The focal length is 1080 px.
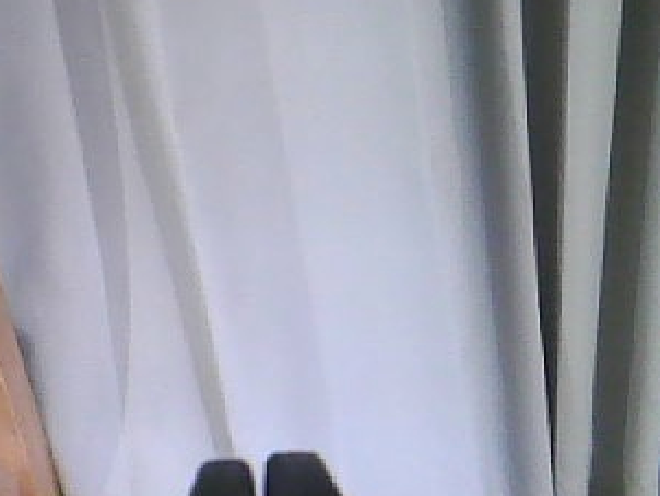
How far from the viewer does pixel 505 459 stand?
1.20 metres

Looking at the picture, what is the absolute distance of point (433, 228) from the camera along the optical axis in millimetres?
933

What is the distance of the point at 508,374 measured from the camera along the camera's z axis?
1.15m

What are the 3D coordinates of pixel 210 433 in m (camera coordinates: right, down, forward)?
(-0.106, 0.166, 0.964)

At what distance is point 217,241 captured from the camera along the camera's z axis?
0.88 metres

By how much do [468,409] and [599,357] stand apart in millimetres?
266

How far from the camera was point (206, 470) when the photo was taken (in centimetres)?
11.4

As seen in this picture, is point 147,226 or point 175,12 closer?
point 175,12

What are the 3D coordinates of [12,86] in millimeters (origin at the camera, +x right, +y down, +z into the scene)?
(-264, -135, 891)

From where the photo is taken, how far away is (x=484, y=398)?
1.01m

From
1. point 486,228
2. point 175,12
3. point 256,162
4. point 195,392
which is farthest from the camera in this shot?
point 486,228

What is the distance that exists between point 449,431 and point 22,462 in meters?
0.38

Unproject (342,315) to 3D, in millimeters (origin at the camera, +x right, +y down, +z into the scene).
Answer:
(11, 60, 957)

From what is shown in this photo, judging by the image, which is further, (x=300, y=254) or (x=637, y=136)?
(x=637, y=136)

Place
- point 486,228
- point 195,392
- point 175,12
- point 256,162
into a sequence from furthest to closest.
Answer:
point 486,228 → point 195,392 → point 256,162 → point 175,12

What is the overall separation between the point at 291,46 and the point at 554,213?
34.8 cm

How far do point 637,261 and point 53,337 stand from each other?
585mm

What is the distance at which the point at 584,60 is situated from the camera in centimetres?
98.3

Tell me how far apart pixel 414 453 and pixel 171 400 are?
0.23m

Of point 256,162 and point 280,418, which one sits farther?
point 280,418

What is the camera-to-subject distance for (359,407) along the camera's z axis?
0.99 meters

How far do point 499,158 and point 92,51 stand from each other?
0.39 meters

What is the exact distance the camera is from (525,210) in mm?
1042
